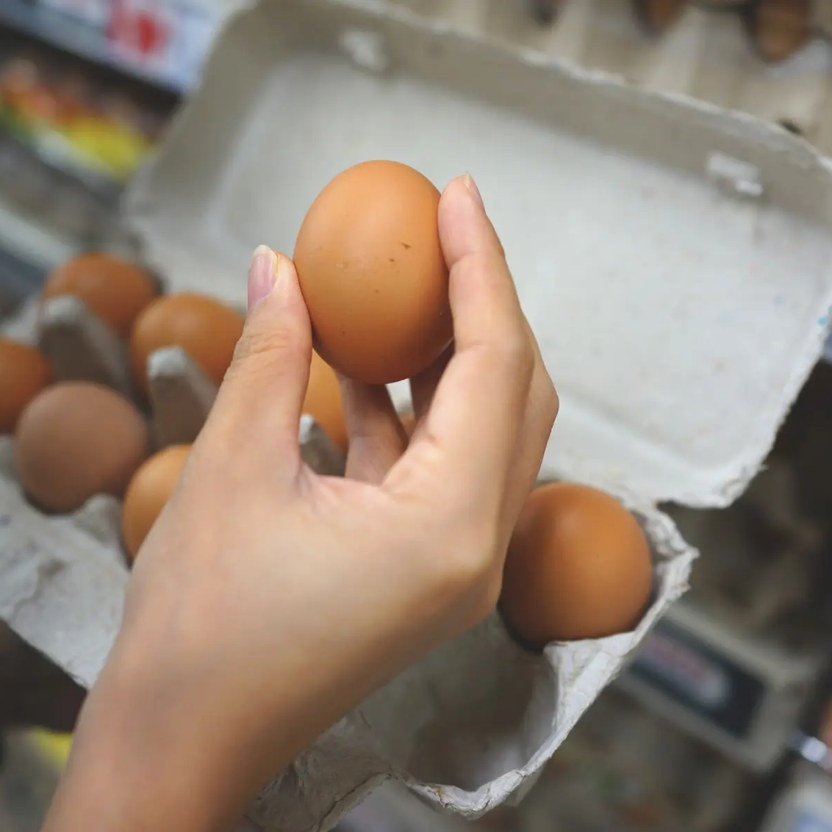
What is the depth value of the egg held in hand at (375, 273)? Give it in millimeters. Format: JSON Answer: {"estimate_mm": 326}
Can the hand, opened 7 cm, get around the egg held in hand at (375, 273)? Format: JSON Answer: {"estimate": true}
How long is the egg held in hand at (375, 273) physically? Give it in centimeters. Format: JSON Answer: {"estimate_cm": 5.6}
